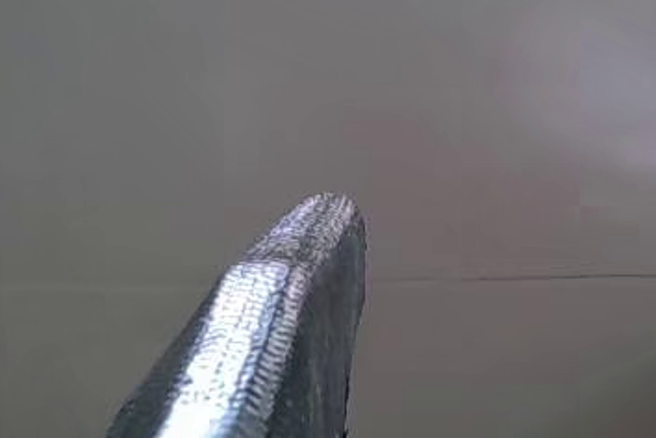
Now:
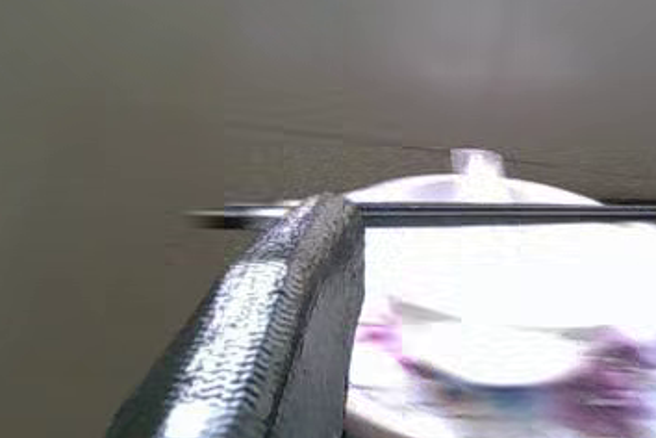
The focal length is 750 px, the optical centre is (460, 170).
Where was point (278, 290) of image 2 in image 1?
on the gripper
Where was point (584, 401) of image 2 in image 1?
out of view
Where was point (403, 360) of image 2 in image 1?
out of view
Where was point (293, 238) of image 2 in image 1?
on the gripper
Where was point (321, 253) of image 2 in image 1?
on the gripper
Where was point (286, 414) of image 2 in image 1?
on the gripper
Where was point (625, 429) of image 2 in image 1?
out of view
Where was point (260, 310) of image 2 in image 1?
on the gripper
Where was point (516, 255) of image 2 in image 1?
out of view
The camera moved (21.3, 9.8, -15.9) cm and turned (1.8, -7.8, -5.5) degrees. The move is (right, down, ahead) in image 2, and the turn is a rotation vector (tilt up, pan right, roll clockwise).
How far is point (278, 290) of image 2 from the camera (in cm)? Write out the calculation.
Match in image 1: it moves with the camera, so can't triangulate
Depth: about 7.1 cm
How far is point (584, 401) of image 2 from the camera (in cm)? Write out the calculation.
Match in image 1: out of view, so can't triangulate
Depth: about 29.4 cm
